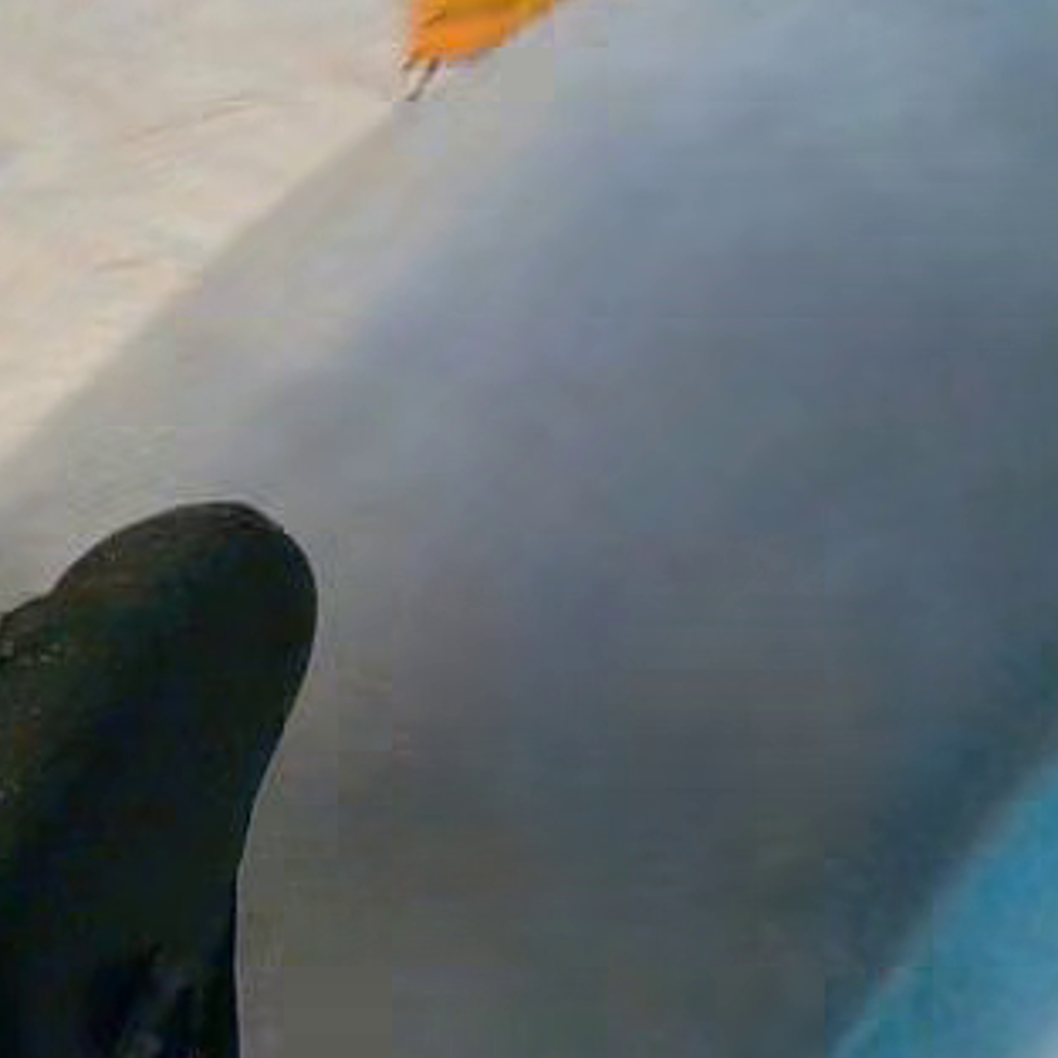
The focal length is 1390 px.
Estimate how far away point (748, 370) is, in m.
0.230
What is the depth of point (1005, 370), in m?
0.238
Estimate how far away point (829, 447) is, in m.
0.228
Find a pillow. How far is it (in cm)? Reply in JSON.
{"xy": [738, 403], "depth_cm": 22.8}
